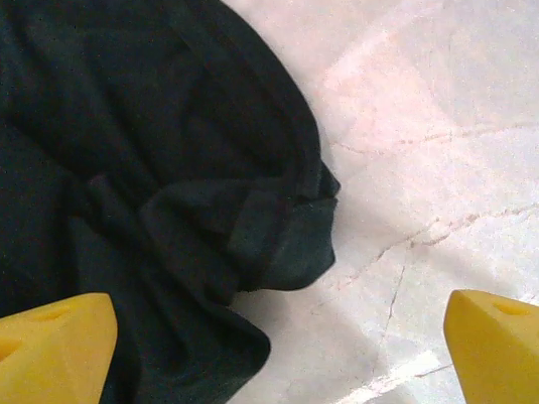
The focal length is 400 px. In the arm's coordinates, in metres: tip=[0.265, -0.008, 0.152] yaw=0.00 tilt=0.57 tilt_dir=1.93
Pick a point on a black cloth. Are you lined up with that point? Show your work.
Black cloth: at (139, 164)
Going straight down, the gripper lands at: (326, 247)
Gap right in the image ≈ -0.113 m
Gap up in the image ≈ 0.047 m
Image right, in the arm's axes = (cos(yaw), sin(yaw)) = (cos(0.00), sin(0.00)) = (1.000, 0.000)
Image up, in the arm's axes = (-sin(yaw), cos(yaw)) = (0.000, 1.000)
Move = gap right × image right + gap up × image up = -0.113 × (1.000, 0.000) + 0.047 × (0.000, 1.000) = (-0.113, 0.047) m
Target = tip + move = (0.265, -0.008) + (-0.113, 0.047) = (0.152, 0.039) m
Length of the move = √((-0.113)² + 0.047²) = 0.122 m
Lined up (within 0.02 m)? 0.122 ≥ 0.02, so no
